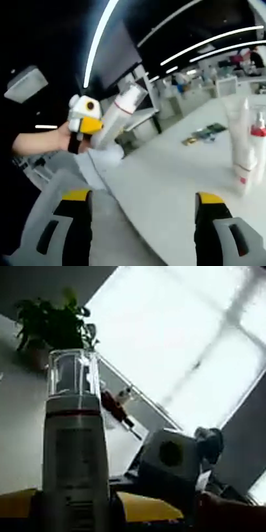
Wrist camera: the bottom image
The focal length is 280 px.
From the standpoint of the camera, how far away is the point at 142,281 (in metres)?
2.621

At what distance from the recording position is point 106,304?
2660 mm

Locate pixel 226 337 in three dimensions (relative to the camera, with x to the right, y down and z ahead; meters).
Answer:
(0.920, -0.558, 2.526)

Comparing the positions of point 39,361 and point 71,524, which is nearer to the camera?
point 71,524

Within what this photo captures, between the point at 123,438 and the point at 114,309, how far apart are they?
67.67 inches

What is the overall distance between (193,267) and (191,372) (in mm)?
1060

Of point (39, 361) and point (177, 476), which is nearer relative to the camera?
point (177, 476)

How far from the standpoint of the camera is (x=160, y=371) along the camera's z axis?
2.600 meters

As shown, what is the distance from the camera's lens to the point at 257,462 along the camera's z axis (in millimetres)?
2449

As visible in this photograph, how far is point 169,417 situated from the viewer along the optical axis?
2.571 m

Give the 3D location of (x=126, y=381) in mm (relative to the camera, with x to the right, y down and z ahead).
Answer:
(-61, -159, 2591)

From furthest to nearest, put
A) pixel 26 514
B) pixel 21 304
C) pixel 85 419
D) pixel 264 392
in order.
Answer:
pixel 264 392 → pixel 21 304 → pixel 85 419 → pixel 26 514

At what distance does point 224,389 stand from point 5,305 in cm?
244.5

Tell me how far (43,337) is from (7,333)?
353 mm

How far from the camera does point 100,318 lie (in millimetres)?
2668

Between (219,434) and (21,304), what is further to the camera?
(21,304)

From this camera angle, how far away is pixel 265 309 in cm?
247.3

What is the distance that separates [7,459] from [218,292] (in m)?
2.601

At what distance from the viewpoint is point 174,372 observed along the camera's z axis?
8.481ft

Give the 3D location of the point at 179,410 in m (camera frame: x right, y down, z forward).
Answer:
(0.434, 0.114, 2.579)

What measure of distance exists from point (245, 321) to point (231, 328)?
174mm

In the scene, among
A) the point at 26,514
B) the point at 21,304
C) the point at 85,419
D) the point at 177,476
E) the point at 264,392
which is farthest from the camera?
the point at 264,392

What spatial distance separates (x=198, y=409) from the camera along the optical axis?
2.558m
